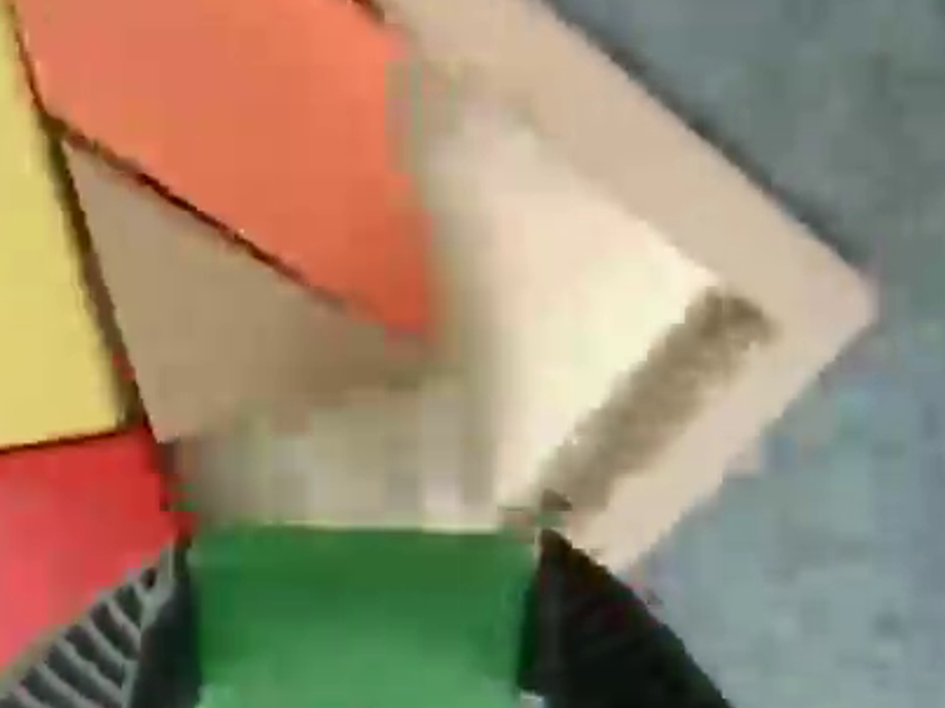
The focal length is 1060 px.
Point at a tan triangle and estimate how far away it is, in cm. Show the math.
Position in the image: (230, 341)
Edges: (148, 415), (245, 251)
Size in pixels = sqrt((245 - 148)^2 + (415 - 251)^2) = 191 px
Actual size ≈ 2.2 cm
Depth = focal length * actual size / size in pixels = 1060 * 2.2 / 191 = 12.2 cm
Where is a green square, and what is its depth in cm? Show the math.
Position in the image: (359, 648)
Edges: (202, 670), (514, 677)
Size in pixels = sqrt((514 - 202)^2 + (677 - 670)^2) = 312 px
Actual size ≈ 3.6 cm
Depth = focal length * actual size / size in pixels = 1060 * 3.6 / 312 = 12.2 cm
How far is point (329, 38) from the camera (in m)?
0.105
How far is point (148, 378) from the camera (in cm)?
12.0
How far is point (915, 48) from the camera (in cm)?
11.2
